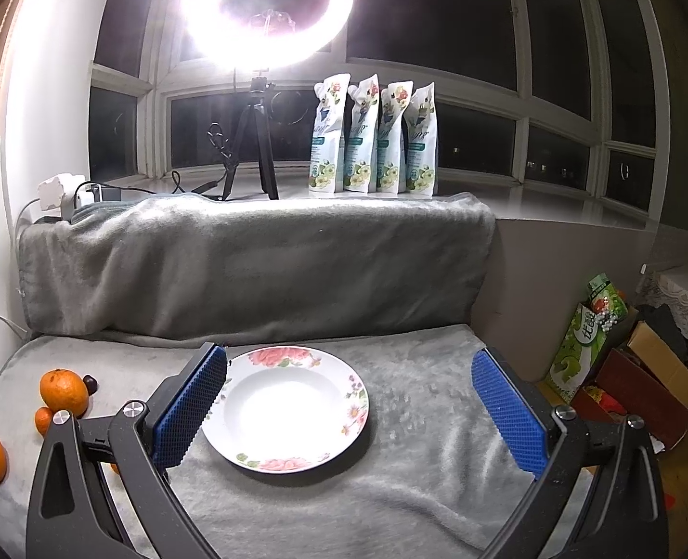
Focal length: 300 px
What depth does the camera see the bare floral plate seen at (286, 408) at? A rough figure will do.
31cm
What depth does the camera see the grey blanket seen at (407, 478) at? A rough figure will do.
23cm
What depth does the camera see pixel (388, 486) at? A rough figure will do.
22cm
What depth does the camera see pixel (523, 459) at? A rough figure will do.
7cm
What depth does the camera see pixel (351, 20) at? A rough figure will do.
82cm
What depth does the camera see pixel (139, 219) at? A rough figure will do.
33cm
